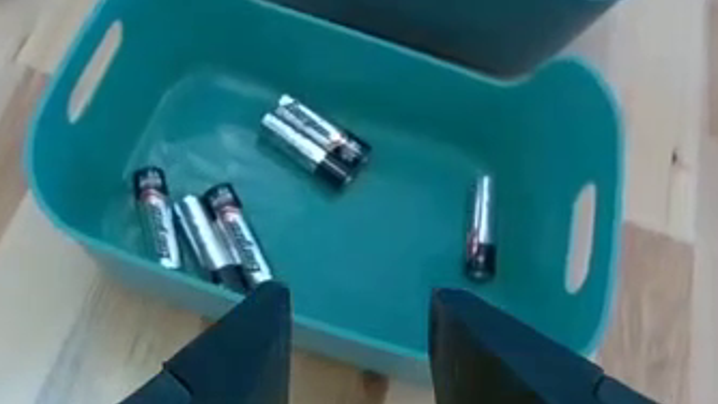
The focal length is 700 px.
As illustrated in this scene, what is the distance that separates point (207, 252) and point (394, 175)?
0.325 feet

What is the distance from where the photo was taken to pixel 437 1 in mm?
332

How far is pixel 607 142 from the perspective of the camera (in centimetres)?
28.3

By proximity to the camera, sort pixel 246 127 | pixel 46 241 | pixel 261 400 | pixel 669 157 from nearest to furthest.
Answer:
1. pixel 261 400
2. pixel 46 241
3. pixel 246 127
4. pixel 669 157

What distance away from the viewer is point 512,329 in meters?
0.087

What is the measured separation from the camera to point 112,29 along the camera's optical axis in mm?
265

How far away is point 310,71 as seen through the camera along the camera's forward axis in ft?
1.073

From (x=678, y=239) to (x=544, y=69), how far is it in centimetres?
12.6

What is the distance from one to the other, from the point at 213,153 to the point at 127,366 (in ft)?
0.338

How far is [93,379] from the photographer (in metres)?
0.266

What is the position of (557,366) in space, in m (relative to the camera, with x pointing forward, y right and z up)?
(0.078, 0.021, -0.018)

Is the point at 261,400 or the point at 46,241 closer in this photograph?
the point at 261,400

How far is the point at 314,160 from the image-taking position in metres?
0.318

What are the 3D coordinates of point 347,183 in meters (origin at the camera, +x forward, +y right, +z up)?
(0.322, -0.006, 0.008)

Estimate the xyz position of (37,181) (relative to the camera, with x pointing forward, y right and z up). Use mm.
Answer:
(216, -104, 7)

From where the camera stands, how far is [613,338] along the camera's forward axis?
0.328 m

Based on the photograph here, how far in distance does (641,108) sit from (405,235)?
16.7 centimetres

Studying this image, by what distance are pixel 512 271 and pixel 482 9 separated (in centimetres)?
12.2

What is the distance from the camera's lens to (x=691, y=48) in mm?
426

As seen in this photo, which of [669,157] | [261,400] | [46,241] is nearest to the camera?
[261,400]

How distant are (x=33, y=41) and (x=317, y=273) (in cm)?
17.8

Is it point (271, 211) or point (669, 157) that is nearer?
point (271, 211)

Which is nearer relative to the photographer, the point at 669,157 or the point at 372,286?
the point at 372,286
